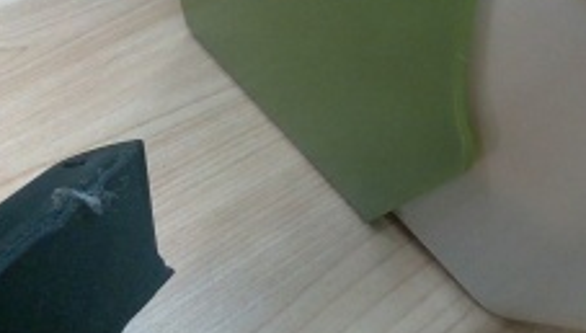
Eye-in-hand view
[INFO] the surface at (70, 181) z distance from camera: 81mm
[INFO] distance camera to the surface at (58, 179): 82mm
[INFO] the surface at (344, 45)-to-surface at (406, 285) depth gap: 37mm
